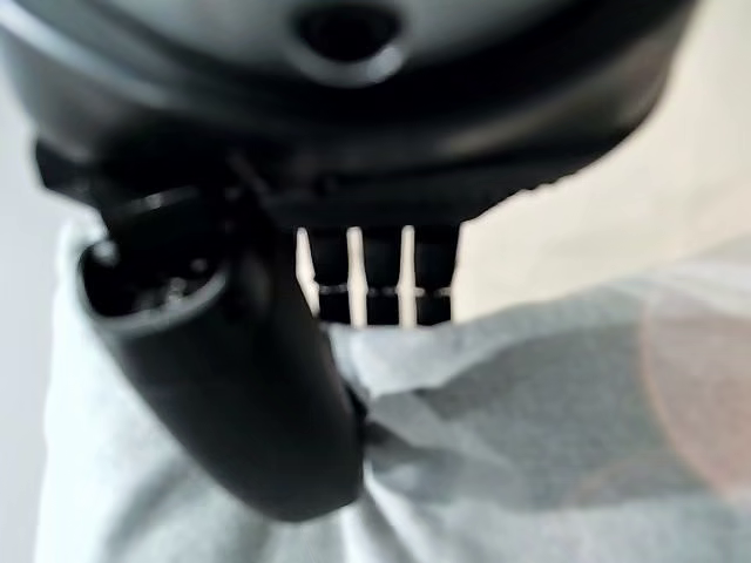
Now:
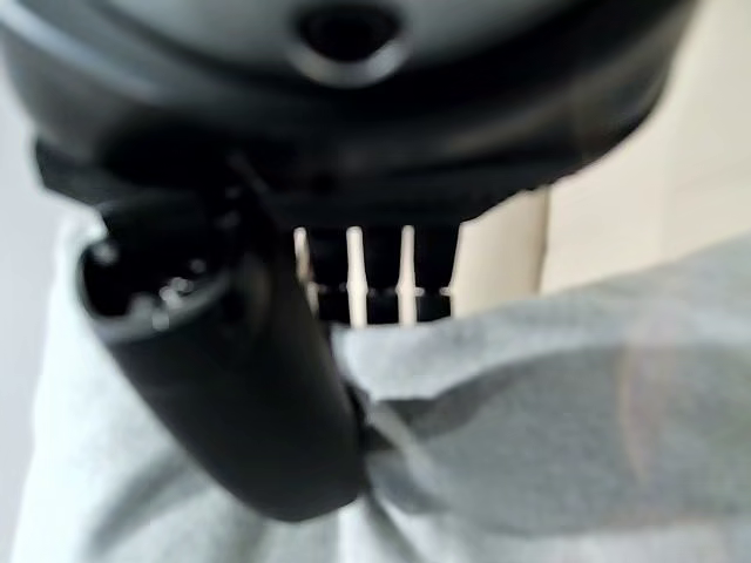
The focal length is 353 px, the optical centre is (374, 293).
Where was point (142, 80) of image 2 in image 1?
on the gripper
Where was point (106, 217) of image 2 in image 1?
on the gripper
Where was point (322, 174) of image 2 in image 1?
on the gripper
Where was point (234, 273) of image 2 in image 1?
on the gripper
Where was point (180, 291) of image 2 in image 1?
on the gripper
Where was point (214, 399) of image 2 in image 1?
on the gripper
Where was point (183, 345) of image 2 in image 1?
on the gripper
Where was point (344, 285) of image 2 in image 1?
on the gripper
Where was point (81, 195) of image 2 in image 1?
on the gripper
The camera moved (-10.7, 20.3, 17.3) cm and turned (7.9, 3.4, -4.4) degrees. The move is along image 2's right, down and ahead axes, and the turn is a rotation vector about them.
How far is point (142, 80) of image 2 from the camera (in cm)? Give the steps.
Same point in image 1: it moves with the camera, so can't triangulate
Depth by eye: about 4.3 cm
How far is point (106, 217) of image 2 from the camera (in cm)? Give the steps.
Same point in image 1: it moves with the camera, so can't triangulate
Depth by eye: about 5.5 cm
